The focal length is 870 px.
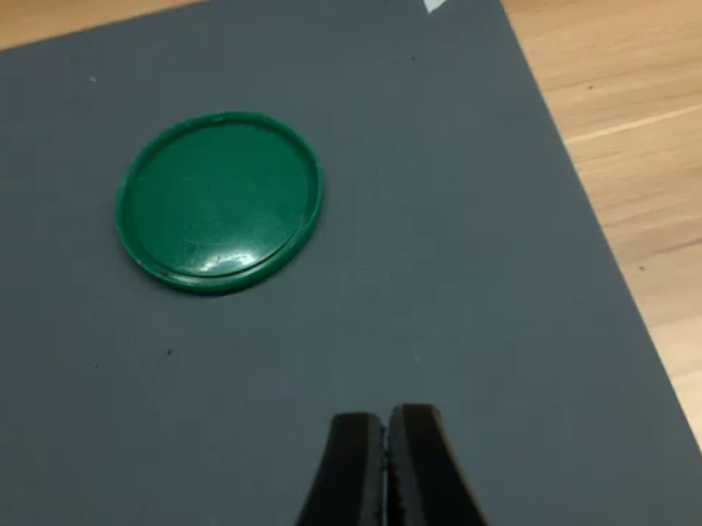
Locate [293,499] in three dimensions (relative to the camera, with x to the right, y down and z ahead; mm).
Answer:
(-20, 82, 304)

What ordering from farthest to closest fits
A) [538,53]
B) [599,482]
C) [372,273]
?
[538,53] → [372,273] → [599,482]

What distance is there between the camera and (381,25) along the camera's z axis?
1.331 ft

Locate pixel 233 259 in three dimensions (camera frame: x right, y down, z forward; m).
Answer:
(-0.047, -0.001, 0.349)

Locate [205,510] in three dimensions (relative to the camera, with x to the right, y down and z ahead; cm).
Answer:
(-5.1, 8.6, 30.6)

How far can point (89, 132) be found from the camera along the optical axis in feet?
1.297

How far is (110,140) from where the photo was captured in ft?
1.284

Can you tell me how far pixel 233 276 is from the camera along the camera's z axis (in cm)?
34.5

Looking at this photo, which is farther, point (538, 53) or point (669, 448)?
point (538, 53)

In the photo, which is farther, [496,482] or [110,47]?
[110,47]

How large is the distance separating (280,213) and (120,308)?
2.93 inches

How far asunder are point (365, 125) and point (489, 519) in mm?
173

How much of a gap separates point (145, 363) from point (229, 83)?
0.139 meters

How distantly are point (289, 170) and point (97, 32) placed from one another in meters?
0.136

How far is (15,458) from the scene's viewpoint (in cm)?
32.3

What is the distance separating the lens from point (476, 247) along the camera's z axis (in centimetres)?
34.3

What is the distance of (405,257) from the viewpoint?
0.344 m

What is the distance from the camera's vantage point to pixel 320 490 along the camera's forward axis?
144 mm

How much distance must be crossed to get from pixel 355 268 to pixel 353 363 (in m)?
0.041

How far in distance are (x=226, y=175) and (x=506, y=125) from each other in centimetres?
12.2

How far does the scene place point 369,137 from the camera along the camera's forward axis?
1.230ft

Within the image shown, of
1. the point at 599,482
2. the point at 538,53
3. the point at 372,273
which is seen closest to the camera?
the point at 599,482

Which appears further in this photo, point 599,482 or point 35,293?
point 35,293
